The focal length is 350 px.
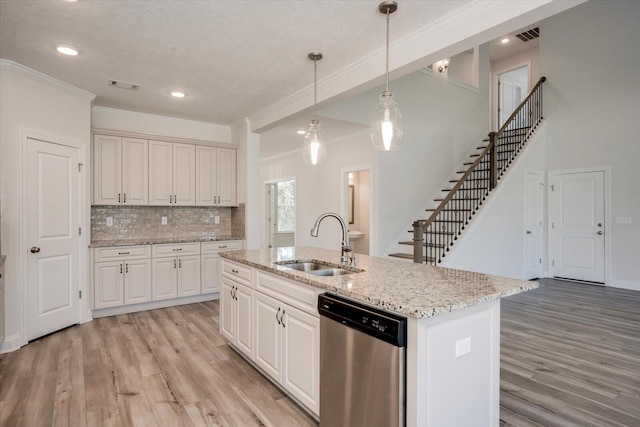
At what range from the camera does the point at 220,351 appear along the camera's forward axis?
3318 millimetres

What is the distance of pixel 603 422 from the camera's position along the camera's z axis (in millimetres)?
2193

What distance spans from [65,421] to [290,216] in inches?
272

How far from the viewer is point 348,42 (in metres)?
2.95

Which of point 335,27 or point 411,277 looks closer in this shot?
point 411,277

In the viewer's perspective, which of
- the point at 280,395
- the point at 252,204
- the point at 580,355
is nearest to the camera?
the point at 280,395

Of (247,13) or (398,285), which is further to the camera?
(247,13)

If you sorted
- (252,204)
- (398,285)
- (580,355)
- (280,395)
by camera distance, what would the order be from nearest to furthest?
(398,285) < (280,395) < (580,355) < (252,204)

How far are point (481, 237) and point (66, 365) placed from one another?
17.2 feet

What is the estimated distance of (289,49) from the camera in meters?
3.13

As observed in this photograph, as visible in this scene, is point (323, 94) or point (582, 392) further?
point (323, 94)

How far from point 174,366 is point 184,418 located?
83 centimetres

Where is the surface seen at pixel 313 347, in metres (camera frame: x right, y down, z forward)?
(-0.04, 0.80, 2.12)

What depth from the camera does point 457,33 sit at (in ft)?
8.27

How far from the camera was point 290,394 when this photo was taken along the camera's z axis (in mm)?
2406

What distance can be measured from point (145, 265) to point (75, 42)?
8.84 feet

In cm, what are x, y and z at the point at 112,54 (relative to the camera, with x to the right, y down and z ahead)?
(-188, -144, 321)

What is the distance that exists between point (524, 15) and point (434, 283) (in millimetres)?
1709

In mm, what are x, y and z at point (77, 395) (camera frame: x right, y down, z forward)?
(-1739, 1305, 2541)

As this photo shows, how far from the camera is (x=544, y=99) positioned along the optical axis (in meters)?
6.88

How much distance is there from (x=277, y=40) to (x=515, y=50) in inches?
332

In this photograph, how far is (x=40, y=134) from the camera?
3629mm

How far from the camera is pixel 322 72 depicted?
359 centimetres
